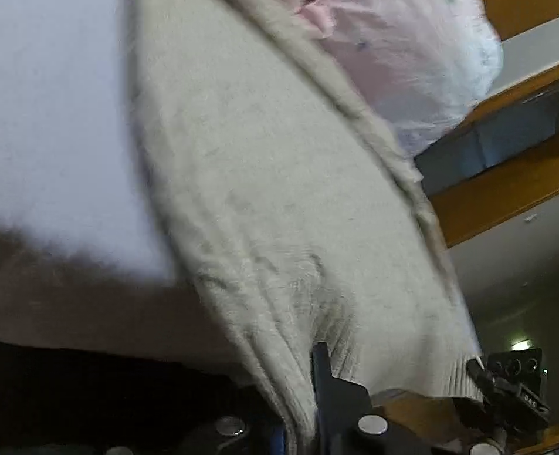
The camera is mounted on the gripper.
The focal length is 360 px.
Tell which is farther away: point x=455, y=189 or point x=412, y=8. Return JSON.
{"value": "point x=455, y=189"}

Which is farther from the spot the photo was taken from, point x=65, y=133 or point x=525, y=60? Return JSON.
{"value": "point x=525, y=60"}

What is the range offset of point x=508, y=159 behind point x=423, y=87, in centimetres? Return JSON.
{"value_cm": 109.8}

